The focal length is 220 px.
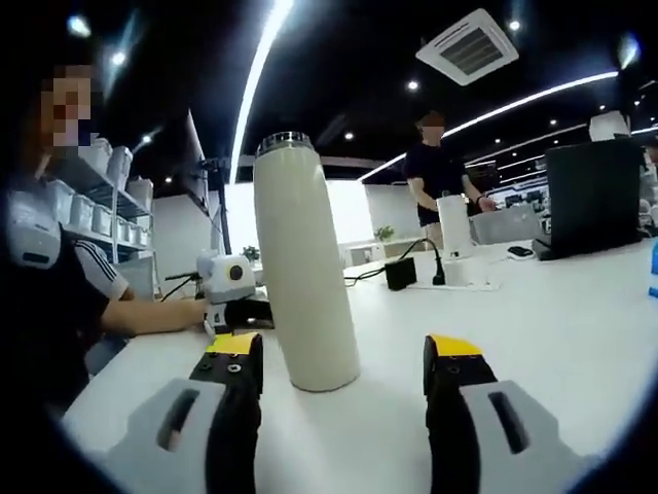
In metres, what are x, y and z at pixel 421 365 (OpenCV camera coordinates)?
(0.069, 0.109, 0.155)

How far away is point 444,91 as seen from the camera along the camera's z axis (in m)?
2.50

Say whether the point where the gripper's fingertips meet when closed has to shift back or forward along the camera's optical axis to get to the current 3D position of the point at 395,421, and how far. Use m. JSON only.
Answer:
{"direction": "back", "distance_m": 0.031}

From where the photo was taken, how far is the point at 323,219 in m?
0.16

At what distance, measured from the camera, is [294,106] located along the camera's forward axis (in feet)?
9.06

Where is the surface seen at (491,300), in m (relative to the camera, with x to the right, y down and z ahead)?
(0.221, 0.089, 0.253)

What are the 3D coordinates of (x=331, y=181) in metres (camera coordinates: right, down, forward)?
(-0.262, -1.572, 5.783)

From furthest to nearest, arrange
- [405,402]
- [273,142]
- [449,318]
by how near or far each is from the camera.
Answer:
[449,318]
[273,142]
[405,402]

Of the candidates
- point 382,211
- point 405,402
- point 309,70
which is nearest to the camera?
point 405,402

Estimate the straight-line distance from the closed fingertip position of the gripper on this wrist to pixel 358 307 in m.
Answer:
0.26

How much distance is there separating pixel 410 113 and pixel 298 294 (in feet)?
13.15

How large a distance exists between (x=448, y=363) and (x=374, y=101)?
11.759 feet

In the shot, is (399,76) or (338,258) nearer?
(338,258)

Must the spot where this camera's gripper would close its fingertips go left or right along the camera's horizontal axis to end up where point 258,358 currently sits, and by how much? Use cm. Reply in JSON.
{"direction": "left", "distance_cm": 5.4}

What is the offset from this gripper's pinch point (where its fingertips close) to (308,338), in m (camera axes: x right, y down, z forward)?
(-0.035, 0.016, 0.017)

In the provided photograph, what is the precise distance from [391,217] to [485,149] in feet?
11.42

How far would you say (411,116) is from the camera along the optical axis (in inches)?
130.80

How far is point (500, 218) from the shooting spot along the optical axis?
1006mm

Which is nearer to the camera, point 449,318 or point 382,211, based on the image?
point 449,318

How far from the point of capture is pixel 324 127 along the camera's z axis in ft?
11.42

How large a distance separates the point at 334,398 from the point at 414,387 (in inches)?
2.39

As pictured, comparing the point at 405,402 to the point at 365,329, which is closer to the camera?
the point at 405,402

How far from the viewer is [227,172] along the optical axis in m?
3.74

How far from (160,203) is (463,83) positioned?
586.7 centimetres

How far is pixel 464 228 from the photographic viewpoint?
669 mm

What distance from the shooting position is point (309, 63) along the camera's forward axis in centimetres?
193.0

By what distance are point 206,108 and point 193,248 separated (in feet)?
9.24
